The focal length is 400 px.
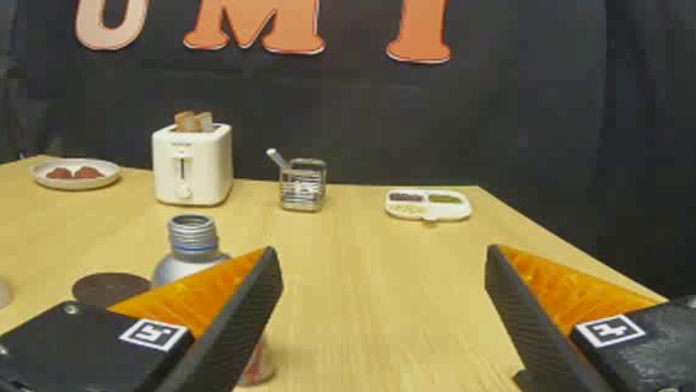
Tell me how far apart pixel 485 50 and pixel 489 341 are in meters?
0.802

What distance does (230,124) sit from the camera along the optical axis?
3.168 ft

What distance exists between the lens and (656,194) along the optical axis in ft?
2.556

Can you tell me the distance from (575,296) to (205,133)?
2.665 feet

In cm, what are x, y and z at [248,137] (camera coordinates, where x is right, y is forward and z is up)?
(-25.3, 97.4, 16.3)

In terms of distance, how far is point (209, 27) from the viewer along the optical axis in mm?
886

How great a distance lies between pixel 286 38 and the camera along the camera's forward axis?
2.920 ft

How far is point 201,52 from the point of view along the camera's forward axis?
2.982 feet

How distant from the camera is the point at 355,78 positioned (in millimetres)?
916

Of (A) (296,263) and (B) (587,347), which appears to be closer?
(B) (587,347)

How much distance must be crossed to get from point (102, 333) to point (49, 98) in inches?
51.01

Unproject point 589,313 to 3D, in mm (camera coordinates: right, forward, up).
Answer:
(67, 94, -44)

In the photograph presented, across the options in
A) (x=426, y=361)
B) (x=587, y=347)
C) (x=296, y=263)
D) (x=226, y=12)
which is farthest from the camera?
(x=226, y=12)

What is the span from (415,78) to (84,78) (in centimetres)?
96.9

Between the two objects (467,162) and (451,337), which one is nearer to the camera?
(451,337)

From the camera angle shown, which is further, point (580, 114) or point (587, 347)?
point (580, 114)

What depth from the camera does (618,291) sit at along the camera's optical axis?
100mm

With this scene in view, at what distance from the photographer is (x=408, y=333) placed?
386mm

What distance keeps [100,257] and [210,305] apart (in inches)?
19.06

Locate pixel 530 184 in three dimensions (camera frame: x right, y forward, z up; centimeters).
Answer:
(48.3, 97.9, 1.4)

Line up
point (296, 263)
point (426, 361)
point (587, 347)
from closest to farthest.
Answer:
1. point (587, 347)
2. point (426, 361)
3. point (296, 263)

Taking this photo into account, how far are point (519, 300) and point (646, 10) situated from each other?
1.066 metres

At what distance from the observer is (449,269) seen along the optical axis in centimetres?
53.6
